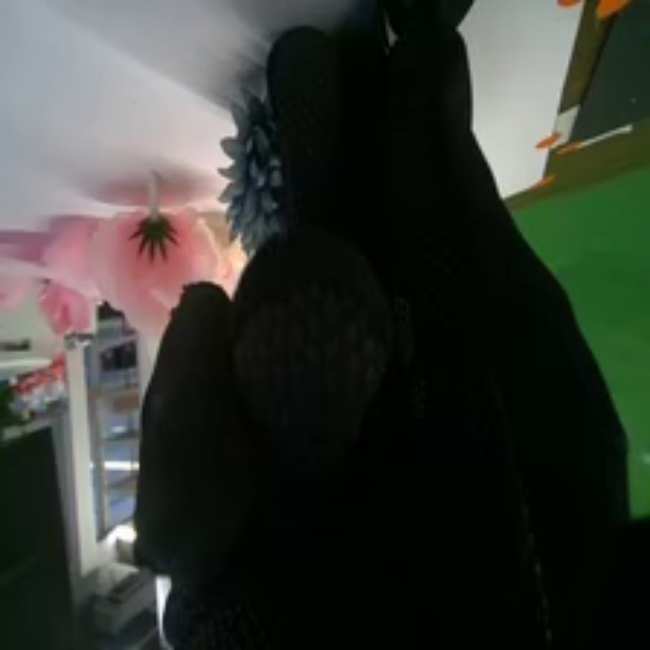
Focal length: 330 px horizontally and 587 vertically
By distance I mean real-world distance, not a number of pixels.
Prompt: Distance of the spot at (480, 50) relative to the spot at (506, 152)?
Response: Roughly 95 millimeters in a straight line.

Prompt: Distance of the spot at (506, 65) from the lens?
Response: I'd estimate 118 millimeters.

Prompt: Compute the depth of the spot at (21, 576) in camera coordinates.
Response: 686 millimeters or so.

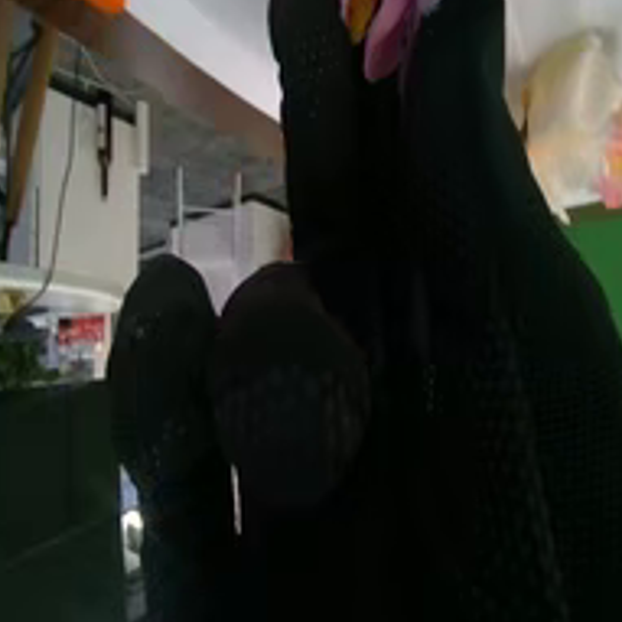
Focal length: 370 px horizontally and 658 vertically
Prompt: Distance of the spot at (154, 148) relative to the spot at (245, 216)?
Response: Roughly 755 millimeters in a straight line.

Prompt: Distance of the spot at (604, 115) from the lens?
Response: I'd estimate 135 millimeters.

Prompt: Compute the depth of the spot at (170, 183) in camera coordinates.
Response: 2675 millimeters or so.

